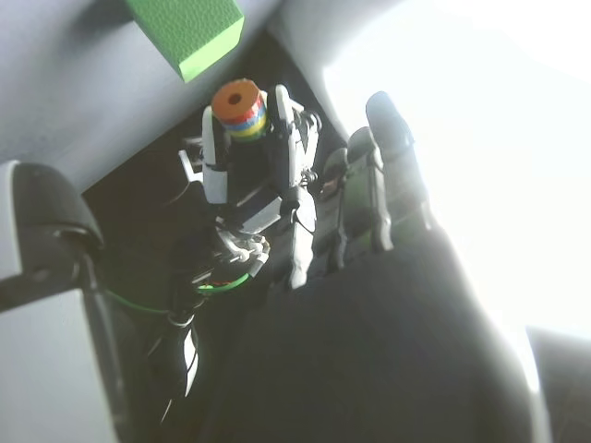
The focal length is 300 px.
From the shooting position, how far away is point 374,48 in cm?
46.4

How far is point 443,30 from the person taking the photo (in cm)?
39.5

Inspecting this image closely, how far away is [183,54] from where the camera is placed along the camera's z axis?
0.208 metres

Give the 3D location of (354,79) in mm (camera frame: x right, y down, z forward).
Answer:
(65, -269, 524)

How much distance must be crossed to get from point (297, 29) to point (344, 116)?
16.8 centimetres

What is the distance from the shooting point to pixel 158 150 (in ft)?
2.790

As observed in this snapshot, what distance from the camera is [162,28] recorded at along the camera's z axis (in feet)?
0.664

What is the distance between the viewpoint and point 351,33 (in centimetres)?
46.8

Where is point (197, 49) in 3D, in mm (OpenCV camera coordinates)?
(-83, -130, 210)

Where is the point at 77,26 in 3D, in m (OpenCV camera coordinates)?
(-0.166, -0.146, 0.205)

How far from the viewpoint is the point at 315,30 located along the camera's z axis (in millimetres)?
501

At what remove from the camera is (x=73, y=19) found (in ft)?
0.648

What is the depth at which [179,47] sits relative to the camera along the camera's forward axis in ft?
0.680
